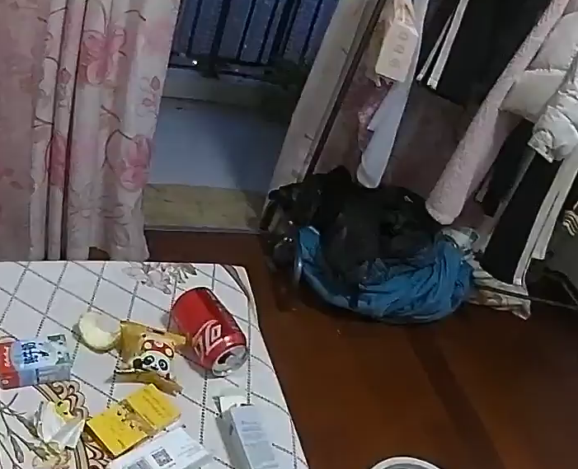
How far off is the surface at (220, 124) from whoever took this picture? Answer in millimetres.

2553 millimetres.

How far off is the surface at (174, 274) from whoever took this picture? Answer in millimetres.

760 millimetres.

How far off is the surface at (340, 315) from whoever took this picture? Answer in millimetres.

1528 millimetres.

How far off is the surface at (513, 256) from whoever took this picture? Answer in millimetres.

1455 millimetres.

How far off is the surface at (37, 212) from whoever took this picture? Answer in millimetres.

1198 millimetres.

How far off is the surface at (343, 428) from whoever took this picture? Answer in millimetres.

1169 millimetres.

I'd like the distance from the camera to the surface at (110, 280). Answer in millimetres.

707 millimetres.

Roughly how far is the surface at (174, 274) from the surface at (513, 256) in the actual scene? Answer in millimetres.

1106 millimetres.

